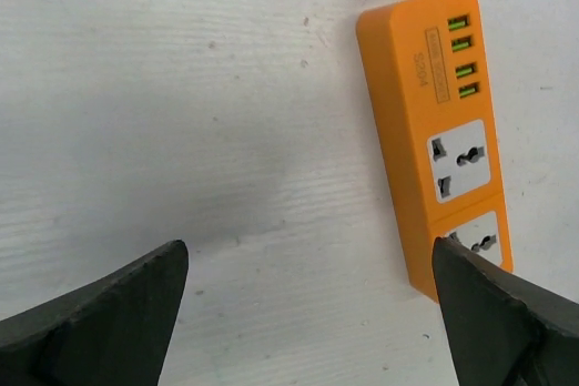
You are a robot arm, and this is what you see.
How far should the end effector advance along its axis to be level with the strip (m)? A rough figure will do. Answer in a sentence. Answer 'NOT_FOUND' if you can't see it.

I'd say 0.07 m.

